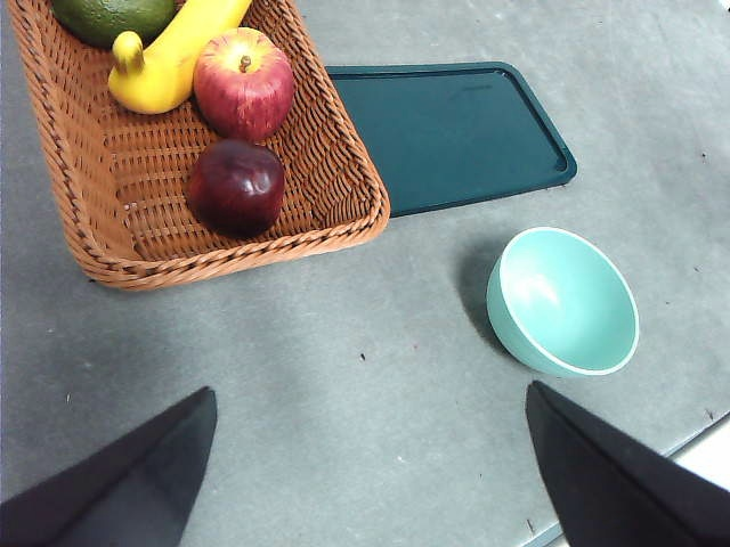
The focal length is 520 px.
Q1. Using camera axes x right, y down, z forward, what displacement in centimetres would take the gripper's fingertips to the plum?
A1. (-8.6, -8.4, 19.8)

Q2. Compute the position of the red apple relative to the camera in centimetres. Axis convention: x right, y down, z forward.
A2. (-8.7, -12.9, 35.0)

